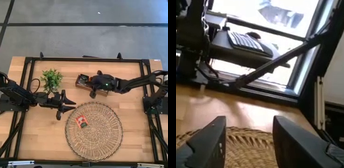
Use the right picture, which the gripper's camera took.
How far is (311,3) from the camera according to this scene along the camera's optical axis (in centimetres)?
330.9

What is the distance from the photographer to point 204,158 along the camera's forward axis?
6.1 centimetres

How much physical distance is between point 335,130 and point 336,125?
0.016 metres

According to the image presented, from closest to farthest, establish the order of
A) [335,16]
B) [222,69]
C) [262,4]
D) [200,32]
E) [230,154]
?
[230,154] < [200,32] < [335,16] < [222,69] < [262,4]

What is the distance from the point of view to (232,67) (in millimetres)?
872

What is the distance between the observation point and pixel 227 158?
0.351 metres

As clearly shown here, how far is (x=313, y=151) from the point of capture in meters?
0.070

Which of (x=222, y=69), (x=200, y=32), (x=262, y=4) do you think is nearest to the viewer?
(x=200, y=32)

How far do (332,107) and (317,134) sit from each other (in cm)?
19.2

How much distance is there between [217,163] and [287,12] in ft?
11.067

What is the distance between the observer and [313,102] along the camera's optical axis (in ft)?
2.175

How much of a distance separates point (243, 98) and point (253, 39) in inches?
24.67

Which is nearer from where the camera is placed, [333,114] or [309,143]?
[309,143]

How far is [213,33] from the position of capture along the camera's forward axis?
0.911 m

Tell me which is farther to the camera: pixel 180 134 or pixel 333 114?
pixel 333 114

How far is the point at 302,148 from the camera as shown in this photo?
0.242ft

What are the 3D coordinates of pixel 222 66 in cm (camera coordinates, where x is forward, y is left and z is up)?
(83.3, 14.5, 6.7)

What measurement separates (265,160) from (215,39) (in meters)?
0.671

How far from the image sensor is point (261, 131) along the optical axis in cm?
47.2

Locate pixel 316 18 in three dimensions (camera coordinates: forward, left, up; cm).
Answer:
(338.3, -80.1, 95.1)

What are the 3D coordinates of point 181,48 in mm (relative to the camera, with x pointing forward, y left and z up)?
(554, 205, 93)

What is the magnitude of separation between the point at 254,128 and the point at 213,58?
44.8 centimetres

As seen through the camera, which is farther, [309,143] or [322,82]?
[322,82]
